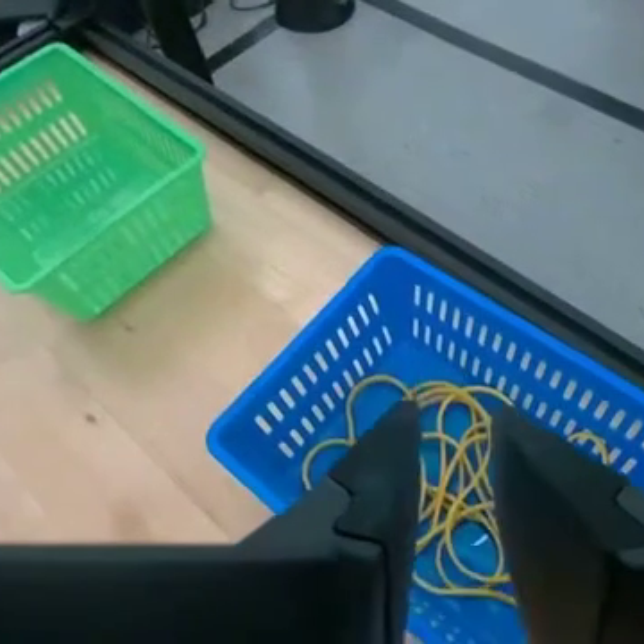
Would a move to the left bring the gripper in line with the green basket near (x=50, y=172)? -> yes
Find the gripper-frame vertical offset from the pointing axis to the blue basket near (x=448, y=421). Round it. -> In the gripper frame, the vertical correction needed to align with the blue basket near (x=448, y=421) is 3 in down.
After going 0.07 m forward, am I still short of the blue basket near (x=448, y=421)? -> yes
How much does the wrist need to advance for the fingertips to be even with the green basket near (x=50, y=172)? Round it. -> The remaining forward travel before the fingers are even with the green basket near (x=50, y=172) is 11 in.
